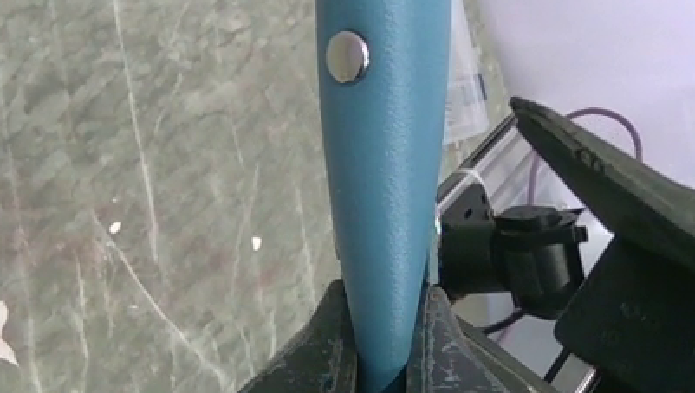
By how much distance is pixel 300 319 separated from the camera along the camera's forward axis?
1.775 feet

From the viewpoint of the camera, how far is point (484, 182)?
29.95 inches

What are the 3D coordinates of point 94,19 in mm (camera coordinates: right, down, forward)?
(-142, -100, 445)

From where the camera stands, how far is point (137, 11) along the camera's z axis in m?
0.468

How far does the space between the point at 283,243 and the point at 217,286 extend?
0.220ft

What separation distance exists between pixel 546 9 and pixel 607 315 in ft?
2.225

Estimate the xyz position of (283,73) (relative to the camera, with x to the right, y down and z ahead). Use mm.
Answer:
(-45, -90, 560)

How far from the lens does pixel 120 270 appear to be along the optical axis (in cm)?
43.7

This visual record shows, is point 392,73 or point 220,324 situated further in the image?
point 220,324

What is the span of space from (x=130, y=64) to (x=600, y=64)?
549 mm

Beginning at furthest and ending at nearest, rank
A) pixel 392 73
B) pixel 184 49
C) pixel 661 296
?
pixel 184 49, pixel 661 296, pixel 392 73

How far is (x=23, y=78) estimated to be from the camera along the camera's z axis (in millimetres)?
409

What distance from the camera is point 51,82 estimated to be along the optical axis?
42.0 cm

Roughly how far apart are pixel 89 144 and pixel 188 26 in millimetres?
110

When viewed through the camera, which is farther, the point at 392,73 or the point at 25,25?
the point at 25,25

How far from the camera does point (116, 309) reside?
0.433 metres

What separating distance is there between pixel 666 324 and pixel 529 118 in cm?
7.2

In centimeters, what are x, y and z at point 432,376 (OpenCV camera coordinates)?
(1.1, 2.3, 9.3)

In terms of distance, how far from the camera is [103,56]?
0.446 meters

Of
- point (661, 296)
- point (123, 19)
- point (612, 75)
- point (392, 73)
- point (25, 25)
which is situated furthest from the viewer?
point (612, 75)

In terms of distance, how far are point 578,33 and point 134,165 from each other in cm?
55.0

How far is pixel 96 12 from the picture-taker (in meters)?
0.446

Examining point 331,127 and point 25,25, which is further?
point 25,25
